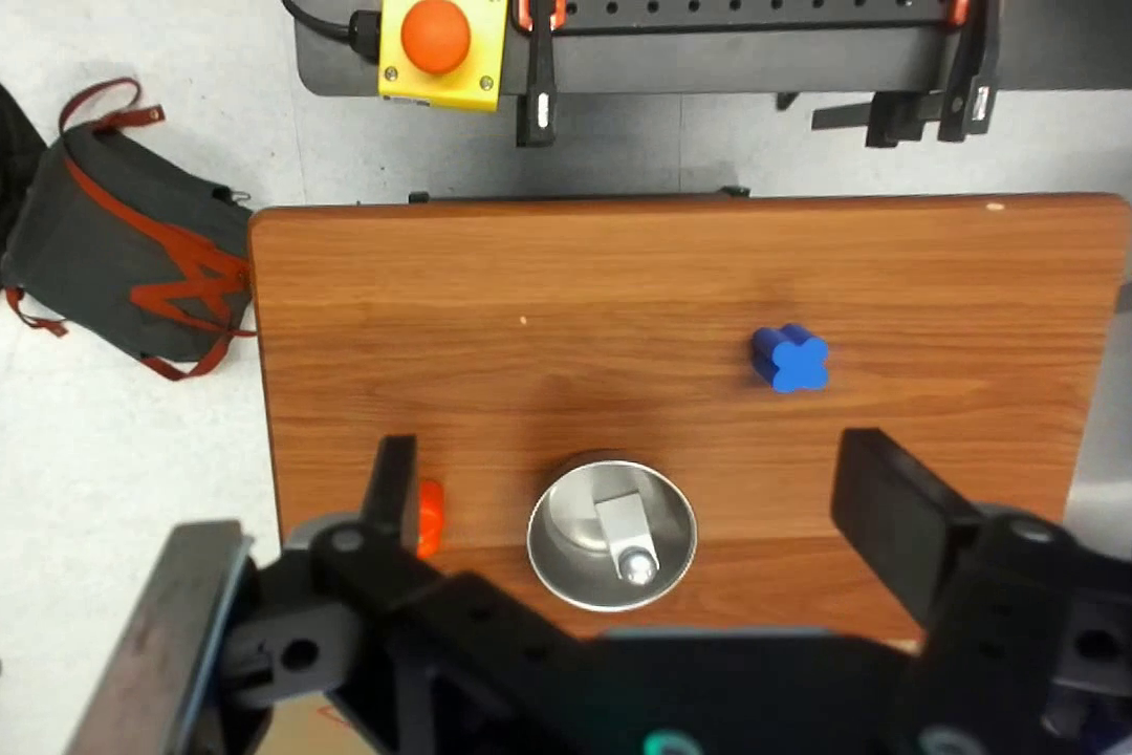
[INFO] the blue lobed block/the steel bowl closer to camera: The blue lobed block
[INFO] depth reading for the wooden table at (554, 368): 55.8 centimeters
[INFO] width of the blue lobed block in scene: 5.1 centimeters
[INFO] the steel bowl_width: 12.1 centimeters
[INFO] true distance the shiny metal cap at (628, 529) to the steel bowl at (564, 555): 6.6 centimeters
